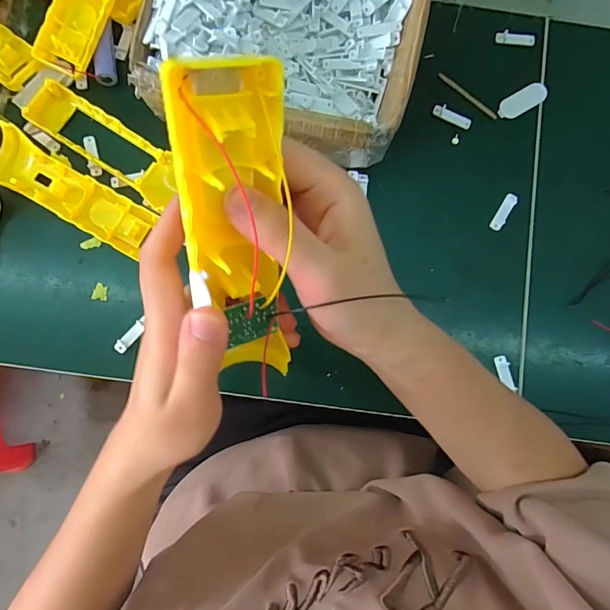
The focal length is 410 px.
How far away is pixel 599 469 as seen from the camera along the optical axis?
0.28 m

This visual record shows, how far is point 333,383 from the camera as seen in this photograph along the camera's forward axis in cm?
36.0

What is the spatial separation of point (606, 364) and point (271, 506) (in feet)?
1.03

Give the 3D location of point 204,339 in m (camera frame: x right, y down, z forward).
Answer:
(-0.043, 0.015, 0.177)

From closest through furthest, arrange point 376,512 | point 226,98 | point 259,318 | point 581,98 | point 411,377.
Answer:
point 226,98
point 259,318
point 411,377
point 376,512
point 581,98

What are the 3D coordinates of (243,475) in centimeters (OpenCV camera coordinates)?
(-5.9, 16.2, 39.4)

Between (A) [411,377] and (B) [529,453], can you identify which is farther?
(B) [529,453]

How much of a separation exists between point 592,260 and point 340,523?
1.044 feet

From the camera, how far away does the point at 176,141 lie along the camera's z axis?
148 millimetres

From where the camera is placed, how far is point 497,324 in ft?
1.22

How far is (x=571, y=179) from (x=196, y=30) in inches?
13.70

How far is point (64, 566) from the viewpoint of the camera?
0.26 meters

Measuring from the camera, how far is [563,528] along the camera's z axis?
9.22 inches

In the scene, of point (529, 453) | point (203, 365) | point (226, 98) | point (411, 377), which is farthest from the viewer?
point (529, 453)

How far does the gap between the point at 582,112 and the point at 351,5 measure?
23.4 cm

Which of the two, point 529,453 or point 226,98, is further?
point 529,453

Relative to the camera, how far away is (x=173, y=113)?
0.14 m

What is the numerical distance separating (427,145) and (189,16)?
22.6cm

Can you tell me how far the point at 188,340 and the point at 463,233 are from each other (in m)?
0.29

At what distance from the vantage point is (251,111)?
0.15 m

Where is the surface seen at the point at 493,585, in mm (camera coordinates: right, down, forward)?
(113, 168, 247)

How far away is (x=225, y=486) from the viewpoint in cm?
39.3

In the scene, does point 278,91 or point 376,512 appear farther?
point 376,512
